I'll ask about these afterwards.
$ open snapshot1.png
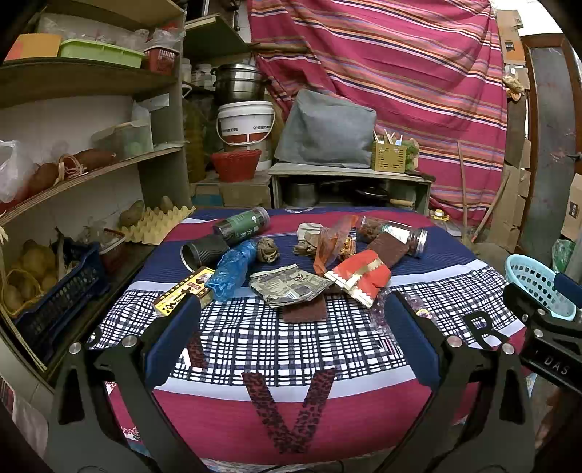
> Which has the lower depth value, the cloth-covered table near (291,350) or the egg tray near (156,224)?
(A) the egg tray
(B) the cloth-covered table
B
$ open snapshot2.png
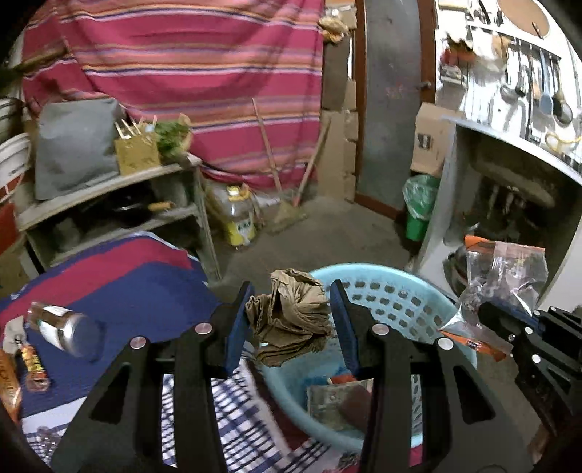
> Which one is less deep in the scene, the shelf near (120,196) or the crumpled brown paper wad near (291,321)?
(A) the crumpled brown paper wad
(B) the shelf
A
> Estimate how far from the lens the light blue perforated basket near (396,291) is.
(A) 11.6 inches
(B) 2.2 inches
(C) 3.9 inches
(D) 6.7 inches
A
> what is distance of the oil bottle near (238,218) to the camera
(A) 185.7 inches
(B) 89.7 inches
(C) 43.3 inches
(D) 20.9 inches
C
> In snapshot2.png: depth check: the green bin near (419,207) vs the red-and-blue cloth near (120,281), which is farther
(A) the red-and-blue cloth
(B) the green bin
B
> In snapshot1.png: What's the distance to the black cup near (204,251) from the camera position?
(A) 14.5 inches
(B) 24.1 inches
A
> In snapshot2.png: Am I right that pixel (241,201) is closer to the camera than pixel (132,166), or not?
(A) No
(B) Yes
A
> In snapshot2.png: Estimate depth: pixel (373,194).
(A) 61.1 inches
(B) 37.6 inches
A
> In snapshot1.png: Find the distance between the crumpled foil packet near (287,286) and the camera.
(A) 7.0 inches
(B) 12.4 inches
B
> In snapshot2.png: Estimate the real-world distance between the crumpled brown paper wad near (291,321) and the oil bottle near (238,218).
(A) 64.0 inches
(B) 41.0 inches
B
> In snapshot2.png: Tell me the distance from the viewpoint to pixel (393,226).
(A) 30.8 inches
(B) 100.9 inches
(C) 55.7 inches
C
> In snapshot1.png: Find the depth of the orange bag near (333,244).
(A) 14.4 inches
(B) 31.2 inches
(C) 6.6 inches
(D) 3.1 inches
A
